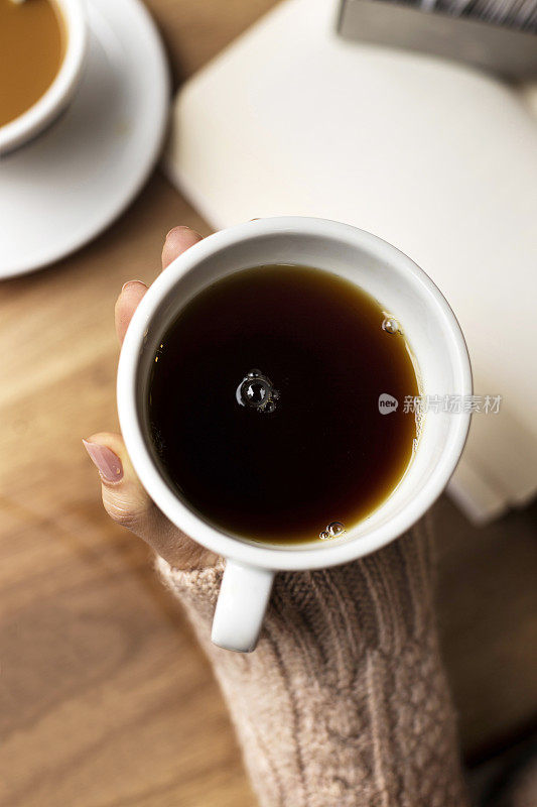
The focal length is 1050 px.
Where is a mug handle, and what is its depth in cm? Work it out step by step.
Pixel: (241, 606)
Opposite edges: (231, 649), (250, 566)
Span in the image = sqrt((250 - 231)^2 + (649 - 566)^2) = 85 px
Real span ≈ 2.3 cm
Depth = focal length * real span / span in the image = 1050 * 2.3 / 85 = 28.4 cm
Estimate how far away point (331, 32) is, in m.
0.405
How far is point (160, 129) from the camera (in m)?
0.395
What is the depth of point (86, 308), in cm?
40.8
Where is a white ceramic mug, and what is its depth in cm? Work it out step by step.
Pixel: (420, 338)
Opposite edges: (248, 650), (336, 223)
Span in the image = sqrt((336 - 248)^2 + (650 - 223)^2) = 436 px
Real span ≈ 12.2 cm
Depth = focal length * real span / span in the image = 1050 * 12.2 / 436 = 29.4 cm
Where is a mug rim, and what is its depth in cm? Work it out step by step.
Pixel: (150, 467)
Opposite edges: (232, 228), (322, 567)
Span in the image = sqrt((322 - 232)^2 + (567 - 228)^2) = 351 px
Real span ≈ 9.5 cm
Depth = focal length * real span / span in the image = 1050 * 9.5 / 351 = 28.4 cm
